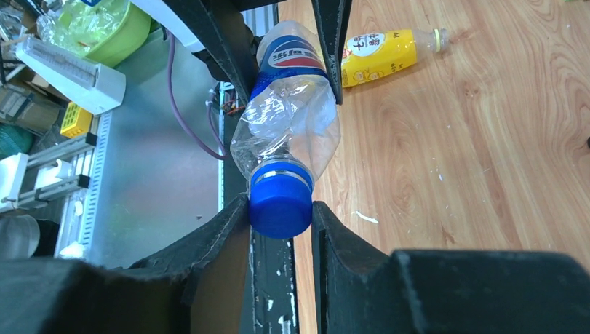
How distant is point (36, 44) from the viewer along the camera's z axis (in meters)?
0.65

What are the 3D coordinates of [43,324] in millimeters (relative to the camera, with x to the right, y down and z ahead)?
(-27, 17, 32)

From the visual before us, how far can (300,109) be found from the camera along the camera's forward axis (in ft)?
0.60

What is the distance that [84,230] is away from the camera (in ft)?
2.21

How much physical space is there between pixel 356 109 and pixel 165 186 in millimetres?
390

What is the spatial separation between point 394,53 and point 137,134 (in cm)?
57.0

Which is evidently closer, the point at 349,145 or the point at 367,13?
the point at 349,145

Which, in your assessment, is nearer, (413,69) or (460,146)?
(460,146)

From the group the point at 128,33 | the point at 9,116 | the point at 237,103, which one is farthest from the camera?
the point at 9,116

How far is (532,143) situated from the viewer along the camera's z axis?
1.191 ft

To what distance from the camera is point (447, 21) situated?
1.510ft

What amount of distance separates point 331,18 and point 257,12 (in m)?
0.54

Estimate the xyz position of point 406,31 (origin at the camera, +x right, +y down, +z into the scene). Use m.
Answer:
(0.155, -0.188, 0.434)

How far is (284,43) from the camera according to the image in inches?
9.09

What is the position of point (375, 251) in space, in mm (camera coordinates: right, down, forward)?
(22, 23, 85)

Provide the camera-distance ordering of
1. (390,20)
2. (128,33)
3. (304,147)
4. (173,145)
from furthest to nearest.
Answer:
(128,33)
(173,145)
(390,20)
(304,147)

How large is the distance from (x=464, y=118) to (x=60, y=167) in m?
0.88

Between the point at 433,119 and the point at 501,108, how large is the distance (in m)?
0.08

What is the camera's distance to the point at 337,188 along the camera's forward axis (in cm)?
45.2

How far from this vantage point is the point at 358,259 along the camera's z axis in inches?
3.05

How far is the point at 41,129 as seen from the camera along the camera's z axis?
2378 mm

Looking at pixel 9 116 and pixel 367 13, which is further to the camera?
pixel 9 116

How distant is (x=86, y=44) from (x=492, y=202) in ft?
3.13
